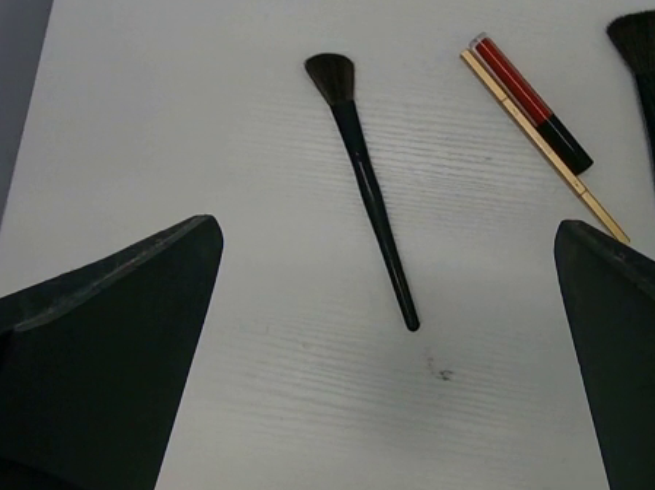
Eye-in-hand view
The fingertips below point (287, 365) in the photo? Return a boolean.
False.

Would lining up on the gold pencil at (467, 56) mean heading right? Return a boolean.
True

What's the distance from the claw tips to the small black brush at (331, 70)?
0.214 metres.

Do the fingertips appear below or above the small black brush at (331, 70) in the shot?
Below.

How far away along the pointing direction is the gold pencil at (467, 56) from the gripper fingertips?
0.192 metres.

